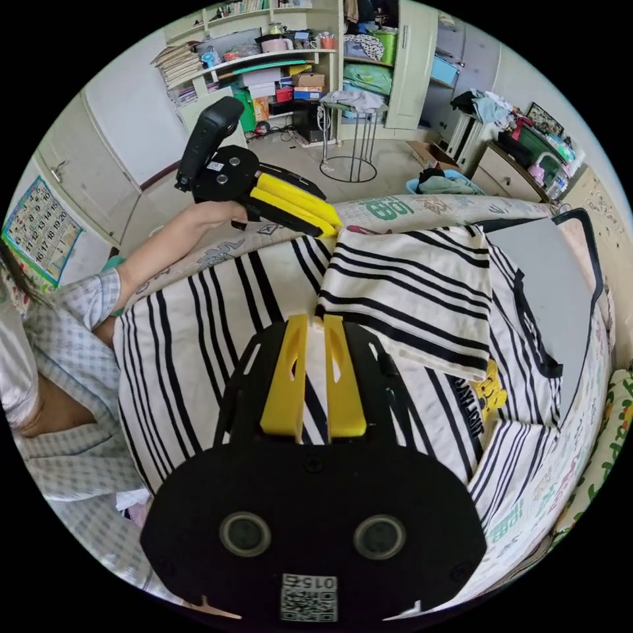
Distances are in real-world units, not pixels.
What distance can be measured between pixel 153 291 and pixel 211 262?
113 mm

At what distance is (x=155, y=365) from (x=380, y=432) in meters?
0.255

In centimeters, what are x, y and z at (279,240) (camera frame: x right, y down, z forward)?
(-5.2, -11.2, 24.2)

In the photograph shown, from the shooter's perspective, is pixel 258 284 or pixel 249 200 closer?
pixel 249 200

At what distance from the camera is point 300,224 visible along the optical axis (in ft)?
0.593

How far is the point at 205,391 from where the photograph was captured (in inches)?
6.52

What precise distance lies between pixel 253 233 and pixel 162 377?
0.233 meters

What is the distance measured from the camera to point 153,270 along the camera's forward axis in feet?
0.748

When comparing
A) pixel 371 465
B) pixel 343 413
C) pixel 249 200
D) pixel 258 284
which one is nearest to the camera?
pixel 371 465

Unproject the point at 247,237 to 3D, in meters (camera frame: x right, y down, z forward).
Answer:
(-0.102, -0.123, 0.247)

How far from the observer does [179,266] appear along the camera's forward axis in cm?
23.7

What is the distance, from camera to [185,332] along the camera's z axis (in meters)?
0.189

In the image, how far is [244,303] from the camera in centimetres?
19.9

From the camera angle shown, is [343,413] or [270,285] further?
[270,285]

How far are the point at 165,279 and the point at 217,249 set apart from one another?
0.099 m

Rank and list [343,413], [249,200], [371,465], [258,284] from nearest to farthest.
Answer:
1. [371,465]
2. [343,413]
3. [249,200]
4. [258,284]

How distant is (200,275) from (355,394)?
0.243 metres

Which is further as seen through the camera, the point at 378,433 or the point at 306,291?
the point at 306,291

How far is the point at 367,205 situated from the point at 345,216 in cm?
5.0

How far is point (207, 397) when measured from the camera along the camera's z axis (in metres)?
0.163

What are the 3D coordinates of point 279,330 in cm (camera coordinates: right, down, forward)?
(-2.1, 0.5, 10.3)

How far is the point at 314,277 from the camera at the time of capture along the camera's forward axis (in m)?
0.209

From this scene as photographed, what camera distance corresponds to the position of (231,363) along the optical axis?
0.575 feet
